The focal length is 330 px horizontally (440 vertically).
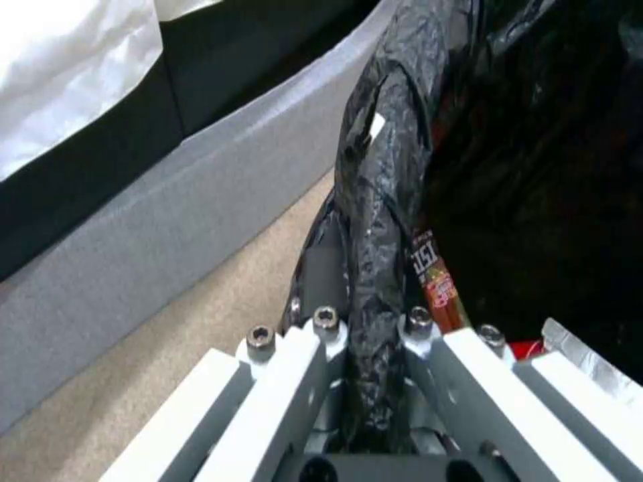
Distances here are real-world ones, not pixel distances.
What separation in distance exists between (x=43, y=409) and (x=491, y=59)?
60.0 cm

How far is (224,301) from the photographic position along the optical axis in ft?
1.808

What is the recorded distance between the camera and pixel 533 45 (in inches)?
6.42

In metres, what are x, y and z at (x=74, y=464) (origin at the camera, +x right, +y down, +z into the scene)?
(-0.316, 0.215, 0.414)

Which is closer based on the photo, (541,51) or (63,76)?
(541,51)

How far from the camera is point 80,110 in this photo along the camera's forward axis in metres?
0.290

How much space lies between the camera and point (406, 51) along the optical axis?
0.123m

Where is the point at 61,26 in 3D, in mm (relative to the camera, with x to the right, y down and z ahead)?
(-198, -123, 247)

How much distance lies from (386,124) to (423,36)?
3.8 cm

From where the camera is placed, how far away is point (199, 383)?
7.4cm

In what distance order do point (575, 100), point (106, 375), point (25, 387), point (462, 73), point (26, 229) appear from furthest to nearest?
1. point (106, 375)
2. point (25, 387)
3. point (26, 229)
4. point (575, 100)
5. point (462, 73)

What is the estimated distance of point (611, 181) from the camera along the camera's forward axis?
18.0 cm

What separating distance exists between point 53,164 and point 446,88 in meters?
0.374

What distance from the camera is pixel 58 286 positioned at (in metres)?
0.393

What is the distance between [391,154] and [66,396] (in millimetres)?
551

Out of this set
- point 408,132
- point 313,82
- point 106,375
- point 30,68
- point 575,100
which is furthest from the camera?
point 313,82

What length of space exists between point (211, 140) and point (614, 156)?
18.01 inches

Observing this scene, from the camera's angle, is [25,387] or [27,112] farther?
[25,387]

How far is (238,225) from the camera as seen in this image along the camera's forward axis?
58.1 cm

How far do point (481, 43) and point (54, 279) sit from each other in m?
0.469

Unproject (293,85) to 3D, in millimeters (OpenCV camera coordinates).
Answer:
(-49, -206, 576)

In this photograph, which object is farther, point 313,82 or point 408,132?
point 313,82

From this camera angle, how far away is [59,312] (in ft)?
1.339
